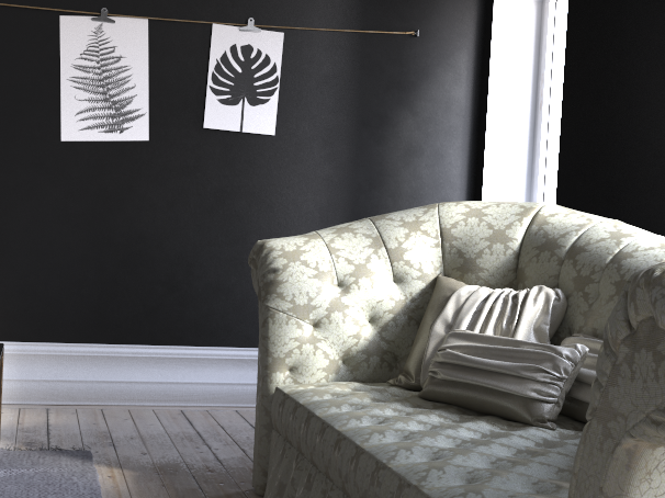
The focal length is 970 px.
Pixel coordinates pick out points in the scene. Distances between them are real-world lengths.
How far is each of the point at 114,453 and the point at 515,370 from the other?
1.95m

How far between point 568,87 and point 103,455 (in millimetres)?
2805

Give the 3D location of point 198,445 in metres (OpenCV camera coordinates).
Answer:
(-0.60, 0.88, 4.31)

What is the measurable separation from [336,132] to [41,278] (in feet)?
5.98

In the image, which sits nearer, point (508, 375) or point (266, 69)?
point (508, 375)

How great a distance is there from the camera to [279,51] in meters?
5.41

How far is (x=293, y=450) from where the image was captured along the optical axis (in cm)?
316

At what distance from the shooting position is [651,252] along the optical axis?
3175mm

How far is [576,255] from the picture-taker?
134 inches

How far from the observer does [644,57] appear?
14.0ft

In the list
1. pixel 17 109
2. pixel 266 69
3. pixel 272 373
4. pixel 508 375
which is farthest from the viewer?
pixel 266 69

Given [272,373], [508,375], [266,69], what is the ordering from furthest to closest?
[266,69] > [272,373] > [508,375]

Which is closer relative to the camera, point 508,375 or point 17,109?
point 508,375

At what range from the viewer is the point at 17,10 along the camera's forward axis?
5005 mm

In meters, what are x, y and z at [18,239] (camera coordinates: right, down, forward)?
(-1.66, -0.05, 5.03)

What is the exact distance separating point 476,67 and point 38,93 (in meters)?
2.50

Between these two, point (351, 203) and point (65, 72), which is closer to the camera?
point (65, 72)

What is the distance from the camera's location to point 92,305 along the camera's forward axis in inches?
203

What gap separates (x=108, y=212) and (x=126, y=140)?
40 cm

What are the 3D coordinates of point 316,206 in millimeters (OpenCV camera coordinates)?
(-92, -238, 5506)

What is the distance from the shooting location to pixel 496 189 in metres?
5.72

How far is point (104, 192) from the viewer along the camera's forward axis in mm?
5158

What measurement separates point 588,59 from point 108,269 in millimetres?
2648
